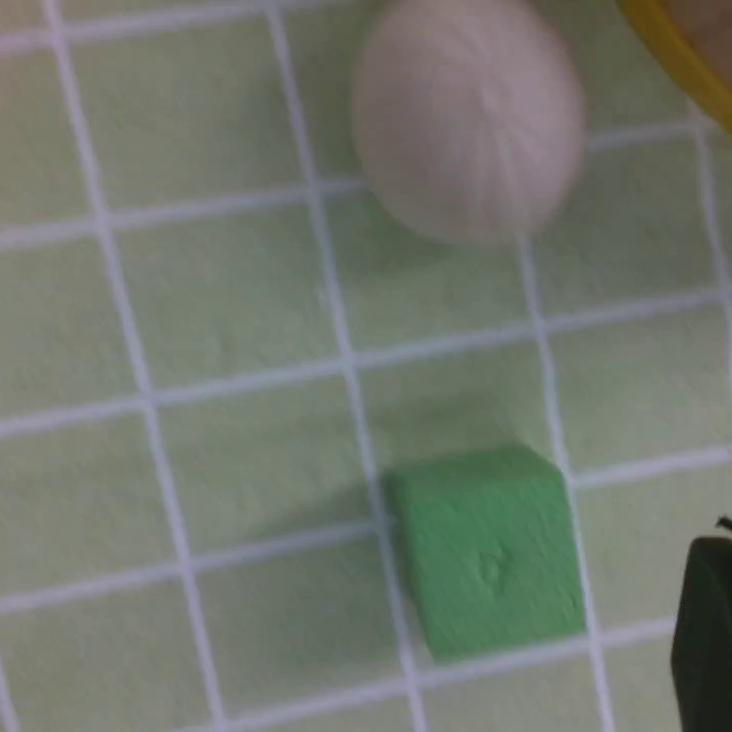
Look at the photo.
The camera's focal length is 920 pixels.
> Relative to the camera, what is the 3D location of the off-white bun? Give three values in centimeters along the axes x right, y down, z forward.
(1.5, -5.6, 18.0)
